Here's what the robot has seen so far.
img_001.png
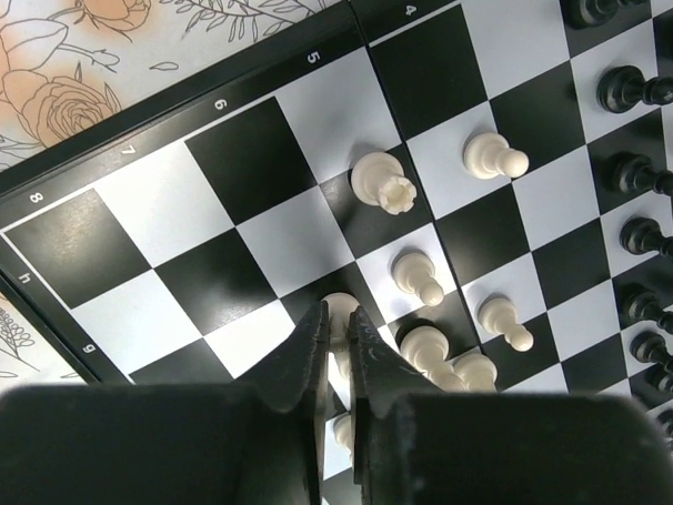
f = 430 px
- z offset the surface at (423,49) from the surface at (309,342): 0.030 m.
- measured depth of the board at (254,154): 0.139 m.
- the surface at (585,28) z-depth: 0.142 m.
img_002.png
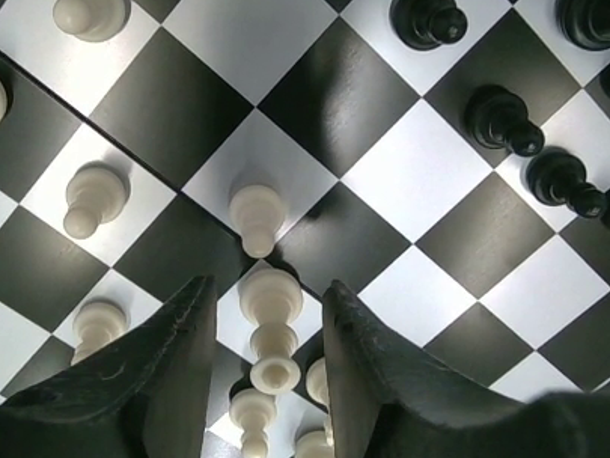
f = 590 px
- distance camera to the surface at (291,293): 0.173 m.
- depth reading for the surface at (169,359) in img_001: 0.161 m.
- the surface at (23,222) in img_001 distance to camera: 0.135 m.
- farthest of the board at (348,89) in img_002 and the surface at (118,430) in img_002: The board at (348,89) in img_002.
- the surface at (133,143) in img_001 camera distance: 0.132 m.
